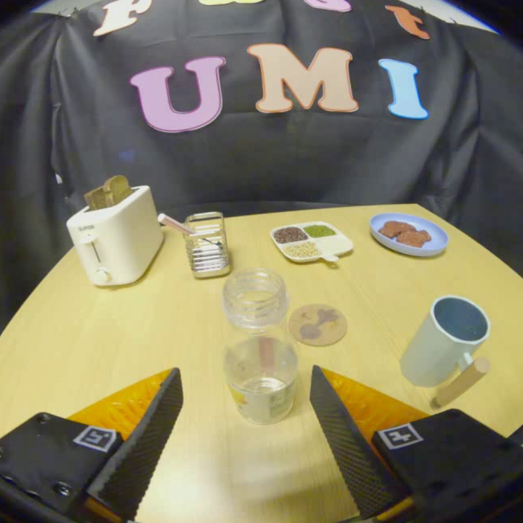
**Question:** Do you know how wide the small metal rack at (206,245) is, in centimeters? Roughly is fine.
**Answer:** Around 7 cm.

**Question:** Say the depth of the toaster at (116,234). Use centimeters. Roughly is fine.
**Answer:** Around 39 cm.

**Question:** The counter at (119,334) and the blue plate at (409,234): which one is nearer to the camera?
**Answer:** The counter.

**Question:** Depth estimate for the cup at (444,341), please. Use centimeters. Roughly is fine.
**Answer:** Around 20 cm.

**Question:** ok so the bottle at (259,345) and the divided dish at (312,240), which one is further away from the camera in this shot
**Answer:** The divided dish.

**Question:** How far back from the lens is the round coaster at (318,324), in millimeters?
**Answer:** Around 353 mm.

